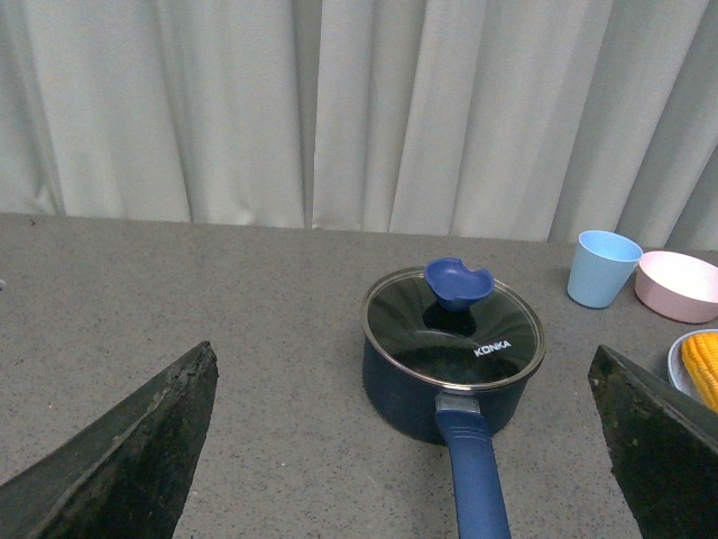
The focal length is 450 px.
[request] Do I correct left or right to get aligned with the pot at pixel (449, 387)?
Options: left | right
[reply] right
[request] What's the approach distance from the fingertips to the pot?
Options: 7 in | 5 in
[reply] 7 in
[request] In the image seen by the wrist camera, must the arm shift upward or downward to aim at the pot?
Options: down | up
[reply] down
